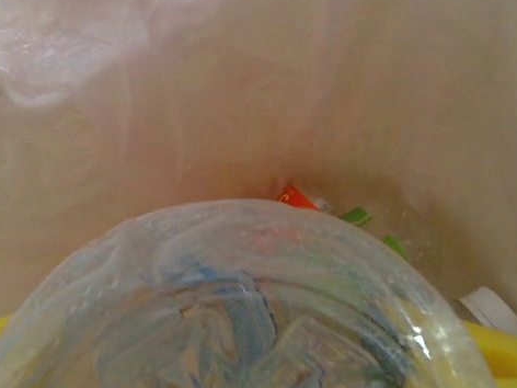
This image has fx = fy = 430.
| fingers-to-pinkish liner bag @ <194, 63> vertical offset, gripper frame | 31 mm up. |
| lateral correction for the white cap @ <491, 309> | 144 mm right. |
| forward gap from the gripper tips along the approach axis to the white cap @ <491, 309> | 98 mm. |
